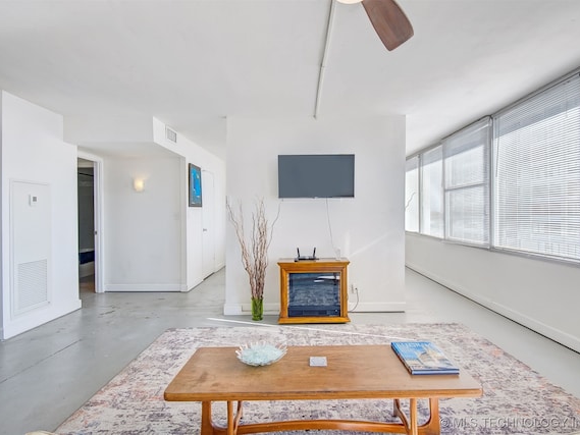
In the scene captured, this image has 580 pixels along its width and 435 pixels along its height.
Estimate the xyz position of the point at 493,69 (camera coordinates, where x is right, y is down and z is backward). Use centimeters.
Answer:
(185, -134, -287)

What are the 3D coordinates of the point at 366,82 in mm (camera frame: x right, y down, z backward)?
(740, -1308, -3098)

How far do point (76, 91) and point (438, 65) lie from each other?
3526 mm

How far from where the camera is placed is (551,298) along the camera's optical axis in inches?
123

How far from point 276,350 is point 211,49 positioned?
2.22 m

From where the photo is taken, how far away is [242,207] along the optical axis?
13.8ft

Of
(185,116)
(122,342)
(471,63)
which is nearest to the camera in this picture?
(471,63)

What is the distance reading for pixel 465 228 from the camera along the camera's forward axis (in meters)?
4.93

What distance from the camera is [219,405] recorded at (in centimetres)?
210

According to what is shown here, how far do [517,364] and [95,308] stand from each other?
16.2 ft

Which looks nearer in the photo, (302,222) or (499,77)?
(499,77)

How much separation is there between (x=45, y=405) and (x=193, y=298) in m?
2.72

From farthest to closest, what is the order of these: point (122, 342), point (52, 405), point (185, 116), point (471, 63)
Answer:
point (185, 116) > point (122, 342) > point (471, 63) > point (52, 405)

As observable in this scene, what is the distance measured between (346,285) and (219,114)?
2.63 meters

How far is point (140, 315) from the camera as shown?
417cm

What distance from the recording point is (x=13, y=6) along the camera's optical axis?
201 centimetres

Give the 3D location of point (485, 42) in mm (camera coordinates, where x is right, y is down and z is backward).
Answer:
(1475, -1320, -2390)

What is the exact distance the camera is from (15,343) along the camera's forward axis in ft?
10.9

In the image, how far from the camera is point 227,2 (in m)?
1.96

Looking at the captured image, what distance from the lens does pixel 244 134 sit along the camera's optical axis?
13.8 ft

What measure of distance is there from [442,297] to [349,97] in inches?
127

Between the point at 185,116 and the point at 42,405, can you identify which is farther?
the point at 185,116

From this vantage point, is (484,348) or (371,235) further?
(371,235)
